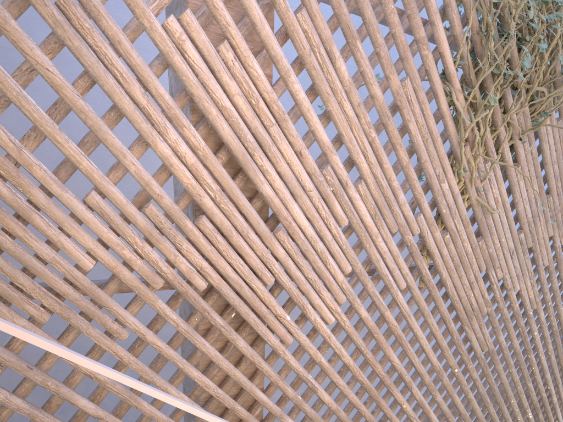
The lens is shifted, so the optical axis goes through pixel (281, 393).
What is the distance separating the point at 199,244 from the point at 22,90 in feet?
1.52

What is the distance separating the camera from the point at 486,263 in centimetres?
196

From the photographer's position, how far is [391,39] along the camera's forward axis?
1.37 meters

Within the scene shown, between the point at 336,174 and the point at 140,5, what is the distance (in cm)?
65

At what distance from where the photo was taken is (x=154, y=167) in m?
2.45

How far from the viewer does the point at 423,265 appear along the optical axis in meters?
1.71

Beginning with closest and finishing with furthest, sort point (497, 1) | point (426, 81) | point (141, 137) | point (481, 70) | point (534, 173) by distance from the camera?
1. point (141, 137)
2. point (497, 1)
3. point (481, 70)
4. point (534, 173)
5. point (426, 81)

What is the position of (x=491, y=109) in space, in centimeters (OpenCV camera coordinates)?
(74, -100, 159)

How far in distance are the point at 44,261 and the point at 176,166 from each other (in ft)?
1.25

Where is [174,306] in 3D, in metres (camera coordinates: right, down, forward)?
(-0.30, -0.24, 1.25)

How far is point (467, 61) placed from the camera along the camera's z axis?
1504 mm

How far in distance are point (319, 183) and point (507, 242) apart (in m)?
1.12

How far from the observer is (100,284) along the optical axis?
1.17m

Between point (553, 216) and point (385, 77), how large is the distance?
49.6 inches

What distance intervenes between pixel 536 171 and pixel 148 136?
1720mm

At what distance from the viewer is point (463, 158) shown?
5.28ft

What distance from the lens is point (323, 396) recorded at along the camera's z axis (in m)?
1.64

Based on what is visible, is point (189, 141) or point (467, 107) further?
point (467, 107)

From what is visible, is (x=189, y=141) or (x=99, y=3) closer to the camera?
(x=99, y=3)

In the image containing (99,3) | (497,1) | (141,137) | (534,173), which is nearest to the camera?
(99,3)

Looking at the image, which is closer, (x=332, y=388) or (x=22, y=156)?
(x=22, y=156)

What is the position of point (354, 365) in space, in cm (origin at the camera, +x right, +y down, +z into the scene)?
(27, -10, 168)

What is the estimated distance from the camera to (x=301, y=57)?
1.18 m
